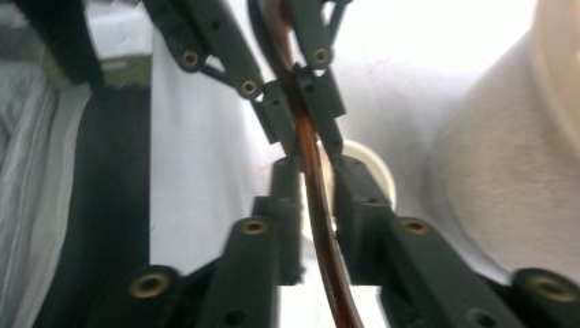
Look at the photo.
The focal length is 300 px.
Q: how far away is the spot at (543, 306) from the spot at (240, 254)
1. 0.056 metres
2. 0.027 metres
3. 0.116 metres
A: 1.
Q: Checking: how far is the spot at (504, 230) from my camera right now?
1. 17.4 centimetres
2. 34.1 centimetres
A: 1.
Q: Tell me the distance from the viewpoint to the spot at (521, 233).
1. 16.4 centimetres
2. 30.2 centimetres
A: 1.
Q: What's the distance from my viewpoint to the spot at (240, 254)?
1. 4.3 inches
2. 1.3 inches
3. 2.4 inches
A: 3.
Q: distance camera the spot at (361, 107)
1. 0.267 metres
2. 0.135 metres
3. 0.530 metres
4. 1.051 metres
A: 1.
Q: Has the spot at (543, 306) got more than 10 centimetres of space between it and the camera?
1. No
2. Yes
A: 1.
